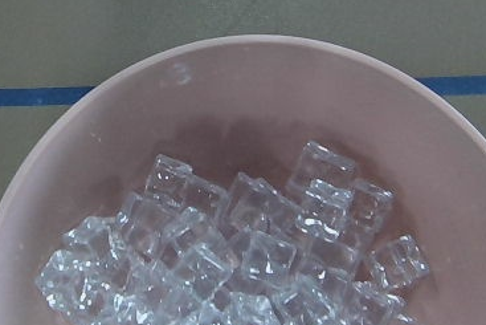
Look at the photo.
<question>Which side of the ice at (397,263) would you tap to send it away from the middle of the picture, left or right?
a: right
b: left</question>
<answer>b</answer>
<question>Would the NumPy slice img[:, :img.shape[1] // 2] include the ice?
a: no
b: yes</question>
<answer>a</answer>
